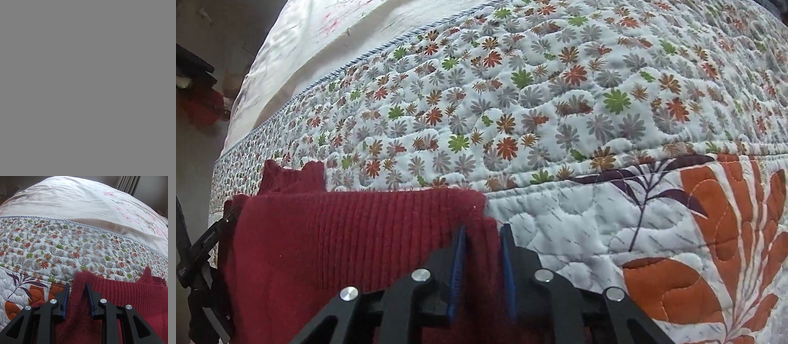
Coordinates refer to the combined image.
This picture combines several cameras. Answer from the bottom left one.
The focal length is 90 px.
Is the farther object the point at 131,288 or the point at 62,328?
the point at 131,288

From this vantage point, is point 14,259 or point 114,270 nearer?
point 14,259

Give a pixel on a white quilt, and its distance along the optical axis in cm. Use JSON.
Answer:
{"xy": [49, 246], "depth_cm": 14.7}

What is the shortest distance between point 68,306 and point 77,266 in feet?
0.227

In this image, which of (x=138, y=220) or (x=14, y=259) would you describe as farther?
(x=138, y=220)

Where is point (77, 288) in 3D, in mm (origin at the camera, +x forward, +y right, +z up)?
(108, -8, -38)

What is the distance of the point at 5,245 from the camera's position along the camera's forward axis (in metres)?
0.116

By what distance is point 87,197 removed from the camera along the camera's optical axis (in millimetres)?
332

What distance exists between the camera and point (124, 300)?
0.114 metres

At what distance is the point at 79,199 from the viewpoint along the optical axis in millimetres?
303

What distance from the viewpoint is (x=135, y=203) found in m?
0.520

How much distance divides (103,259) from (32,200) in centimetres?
36.5

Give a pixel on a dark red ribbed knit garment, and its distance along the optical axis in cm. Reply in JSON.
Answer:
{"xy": [140, 293], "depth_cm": 12.2}

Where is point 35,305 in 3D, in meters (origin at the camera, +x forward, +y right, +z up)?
(0.088, -0.064, -0.060)

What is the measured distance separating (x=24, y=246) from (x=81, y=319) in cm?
15.8

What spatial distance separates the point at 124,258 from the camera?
0.590 ft

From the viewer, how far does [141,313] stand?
10.3 cm

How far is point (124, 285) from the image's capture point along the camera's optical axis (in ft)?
0.428

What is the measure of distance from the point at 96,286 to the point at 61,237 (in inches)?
4.61
